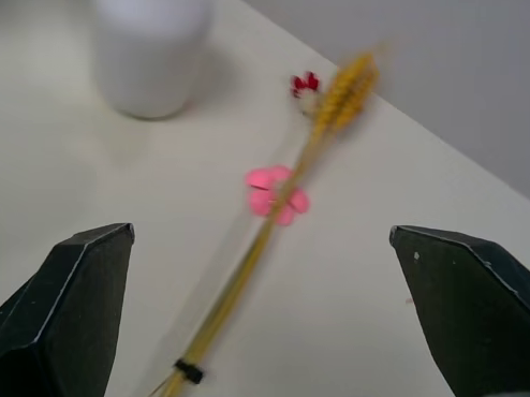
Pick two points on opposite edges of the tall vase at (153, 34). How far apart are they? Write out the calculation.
Physical size ≈ 7.0 cm
Opposite edges: (93, 34), (207, 34)
Size in the image = 207 − 93 = 114 px
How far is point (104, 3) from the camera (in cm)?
23.9
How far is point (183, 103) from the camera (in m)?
0.30
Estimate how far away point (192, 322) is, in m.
0.25
